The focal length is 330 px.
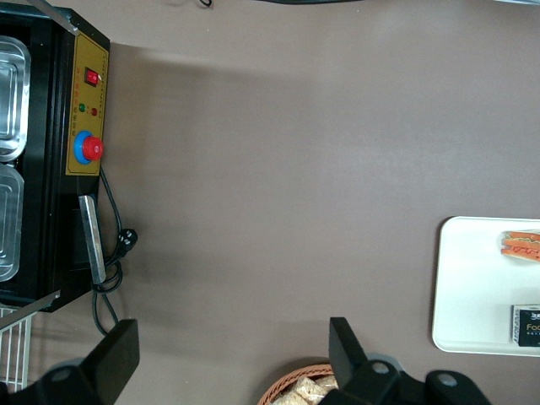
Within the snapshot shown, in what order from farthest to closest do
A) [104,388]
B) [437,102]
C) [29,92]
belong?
1. [437,102]
2. [29,92]
3. [104,388]

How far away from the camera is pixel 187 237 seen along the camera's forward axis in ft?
1.99

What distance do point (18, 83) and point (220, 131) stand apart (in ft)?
0.97

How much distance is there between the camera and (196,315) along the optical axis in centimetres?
61.8

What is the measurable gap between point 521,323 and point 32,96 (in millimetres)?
871

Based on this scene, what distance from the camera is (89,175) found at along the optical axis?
55.3cm

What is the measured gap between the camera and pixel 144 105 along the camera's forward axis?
0.59 meters

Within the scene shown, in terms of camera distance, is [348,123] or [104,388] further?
[348,123]

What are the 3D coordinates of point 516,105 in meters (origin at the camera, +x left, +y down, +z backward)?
(-0.439, -0.183, -0.585)

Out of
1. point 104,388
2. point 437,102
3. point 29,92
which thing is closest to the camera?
point 104,388

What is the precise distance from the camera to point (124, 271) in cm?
61.7

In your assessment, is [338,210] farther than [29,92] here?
Yes

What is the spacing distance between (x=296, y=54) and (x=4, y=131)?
0.46m

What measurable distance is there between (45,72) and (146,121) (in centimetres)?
17.1

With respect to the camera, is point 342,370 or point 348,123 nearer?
point 342,370

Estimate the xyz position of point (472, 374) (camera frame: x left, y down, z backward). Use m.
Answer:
(-0.376, 0.315, -0.613)

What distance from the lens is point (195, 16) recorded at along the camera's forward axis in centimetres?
57.8

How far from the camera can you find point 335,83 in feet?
1.91

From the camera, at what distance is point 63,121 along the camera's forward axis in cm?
46.8

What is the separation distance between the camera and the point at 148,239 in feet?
2.00

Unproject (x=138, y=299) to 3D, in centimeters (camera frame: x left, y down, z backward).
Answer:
(25.4, 17.5, -62.0)

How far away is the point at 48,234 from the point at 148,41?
0.37 metres

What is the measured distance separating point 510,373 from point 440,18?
2.179 feet
